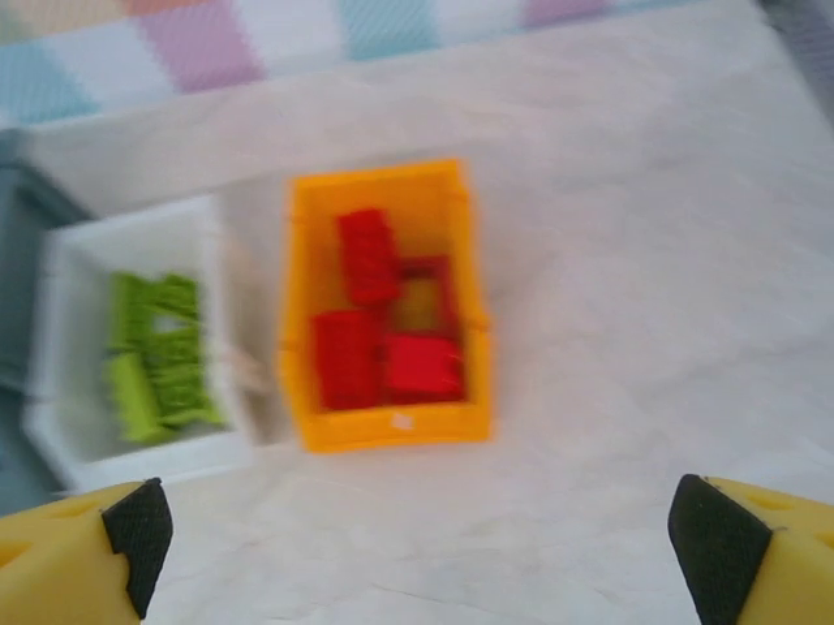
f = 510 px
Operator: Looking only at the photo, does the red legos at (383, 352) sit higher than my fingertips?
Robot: yes
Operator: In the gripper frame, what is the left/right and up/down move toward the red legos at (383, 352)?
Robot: 21 millimeters left and 102 millimeters down
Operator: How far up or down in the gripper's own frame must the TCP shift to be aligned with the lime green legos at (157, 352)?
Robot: 113 millimeters down
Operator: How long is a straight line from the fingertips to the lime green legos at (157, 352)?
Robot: 329 millimeters
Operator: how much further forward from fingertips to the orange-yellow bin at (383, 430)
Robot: 183 millimeters
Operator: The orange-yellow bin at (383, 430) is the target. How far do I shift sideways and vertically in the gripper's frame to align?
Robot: 19 millimeters left and 131 millimeters down
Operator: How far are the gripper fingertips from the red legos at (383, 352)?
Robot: 251 millimeters
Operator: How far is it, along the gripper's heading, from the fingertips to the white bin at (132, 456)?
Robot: 177 millimeters
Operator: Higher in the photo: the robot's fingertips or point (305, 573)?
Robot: the robot's fingertips
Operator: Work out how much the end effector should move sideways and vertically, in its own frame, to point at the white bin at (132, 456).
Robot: 176 millimeters left and 147 millimeters down
